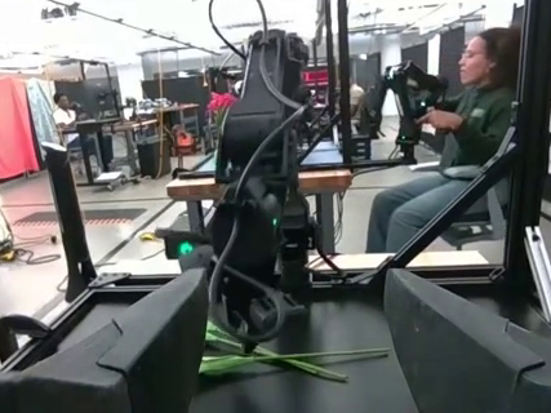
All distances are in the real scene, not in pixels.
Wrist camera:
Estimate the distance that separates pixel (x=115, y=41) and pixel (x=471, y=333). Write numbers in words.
Five hundred sixty-nine centimetres
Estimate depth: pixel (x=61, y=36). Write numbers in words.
Four hundred eighty-seven centimetres
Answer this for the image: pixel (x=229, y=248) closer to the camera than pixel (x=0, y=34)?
Yep
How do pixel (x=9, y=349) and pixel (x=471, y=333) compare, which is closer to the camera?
Pixel (x=471, y=333)
